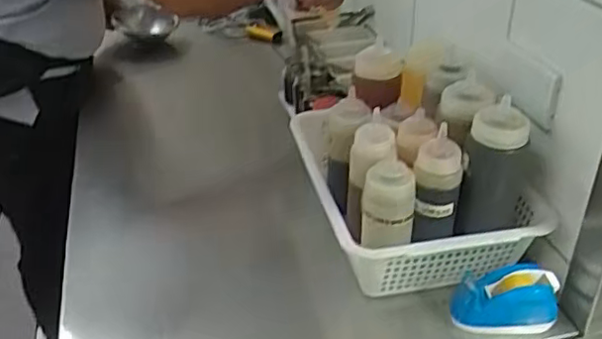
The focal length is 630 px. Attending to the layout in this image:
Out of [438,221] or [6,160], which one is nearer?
[438,221]

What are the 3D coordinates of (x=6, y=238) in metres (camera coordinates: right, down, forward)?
(-0.936, 0.219, 2.000)

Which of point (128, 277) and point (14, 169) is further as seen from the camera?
point (14, 169)

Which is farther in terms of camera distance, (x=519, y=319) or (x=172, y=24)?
(x=172, y=24)

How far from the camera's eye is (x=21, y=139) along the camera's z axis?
1266 mm

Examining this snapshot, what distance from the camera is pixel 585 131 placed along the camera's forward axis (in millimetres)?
884

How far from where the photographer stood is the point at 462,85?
757 mm

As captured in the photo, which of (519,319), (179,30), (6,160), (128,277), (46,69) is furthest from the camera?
(179,30)

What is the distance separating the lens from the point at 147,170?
1.209 m

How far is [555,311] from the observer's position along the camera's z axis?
2.376ft

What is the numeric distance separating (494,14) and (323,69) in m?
0.309

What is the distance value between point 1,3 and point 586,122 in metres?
1.007

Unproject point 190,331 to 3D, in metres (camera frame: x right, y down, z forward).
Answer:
(-0.163, 0.239, 0.928)

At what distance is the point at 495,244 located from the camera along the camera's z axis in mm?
739

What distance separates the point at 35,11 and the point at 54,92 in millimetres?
158

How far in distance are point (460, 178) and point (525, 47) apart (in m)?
0.230

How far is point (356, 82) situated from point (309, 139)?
14.7 centimetres

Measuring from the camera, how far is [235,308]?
0.942m

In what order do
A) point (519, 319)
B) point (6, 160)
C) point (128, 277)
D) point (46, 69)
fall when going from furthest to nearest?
1. point (6, 160)
2. point (46, 69)
3. point (128, 277)
4. point (519, 319)

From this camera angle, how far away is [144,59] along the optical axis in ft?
4.815

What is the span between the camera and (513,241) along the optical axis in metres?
0.728

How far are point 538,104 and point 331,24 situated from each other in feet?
1.898

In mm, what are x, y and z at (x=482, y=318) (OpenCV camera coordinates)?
(206, 169, 712)
